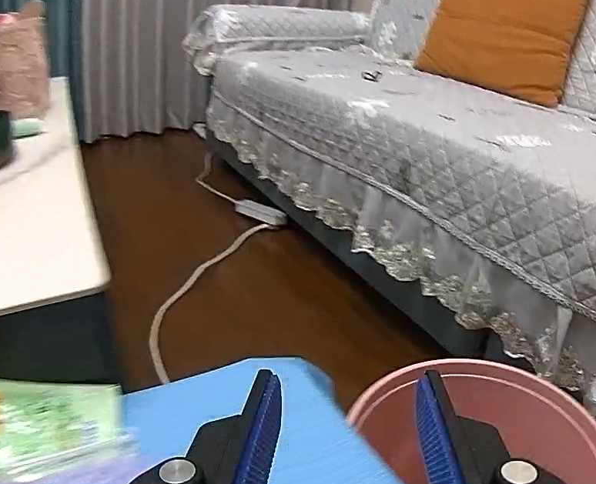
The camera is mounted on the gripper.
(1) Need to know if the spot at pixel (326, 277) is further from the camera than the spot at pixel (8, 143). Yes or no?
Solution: Yes.
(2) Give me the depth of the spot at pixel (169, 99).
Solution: The spot at pixel (169, 99) appears at a camera distance of 208.7 cm.
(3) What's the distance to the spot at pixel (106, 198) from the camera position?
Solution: The spot at pixel (106, 198) appears at a camera distance of 146.1 cm.
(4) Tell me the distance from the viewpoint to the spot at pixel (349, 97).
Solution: Along the camera's viewing axis, the spot at pixel (349, 97) is 94.6 cm out.
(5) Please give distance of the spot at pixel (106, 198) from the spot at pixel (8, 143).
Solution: The spot at pixel (106, 198) and the spot at pixel (8, 143) are 98.4 cm apart.
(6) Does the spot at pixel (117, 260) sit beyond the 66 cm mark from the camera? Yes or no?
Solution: Yes.
